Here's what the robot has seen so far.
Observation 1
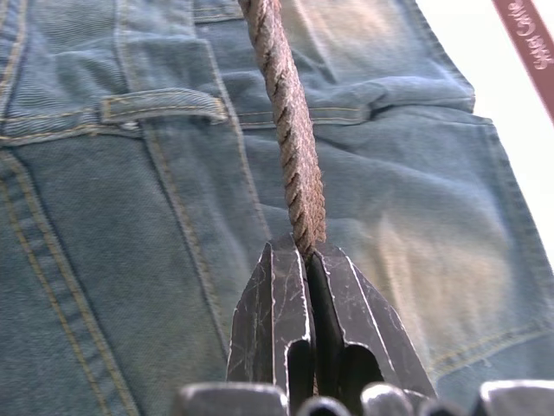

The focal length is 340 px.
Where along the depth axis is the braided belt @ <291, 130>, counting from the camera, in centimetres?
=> 8.8cm
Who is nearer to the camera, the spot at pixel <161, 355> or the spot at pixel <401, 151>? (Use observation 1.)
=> the spot at pixel <161, 355>
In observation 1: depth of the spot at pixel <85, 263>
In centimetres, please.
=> 13.1cm
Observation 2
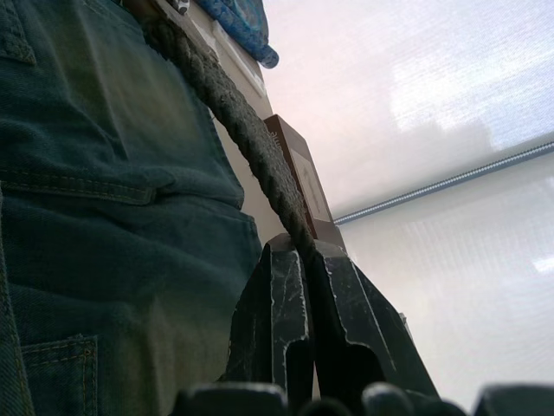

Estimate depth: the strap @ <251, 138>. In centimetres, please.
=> 7.0cm
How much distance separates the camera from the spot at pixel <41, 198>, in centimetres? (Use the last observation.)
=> 17.5cm
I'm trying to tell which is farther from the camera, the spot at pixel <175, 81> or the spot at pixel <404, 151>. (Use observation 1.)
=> the spot at pixel <404, 151>
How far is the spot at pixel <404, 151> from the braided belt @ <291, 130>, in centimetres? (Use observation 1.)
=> 19.1cm
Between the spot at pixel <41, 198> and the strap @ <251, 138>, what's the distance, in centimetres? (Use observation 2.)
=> 15.7cm
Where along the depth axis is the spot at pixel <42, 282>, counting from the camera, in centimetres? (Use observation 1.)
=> 12.5cm
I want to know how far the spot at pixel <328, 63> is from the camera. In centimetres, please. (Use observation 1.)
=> 25.3cm
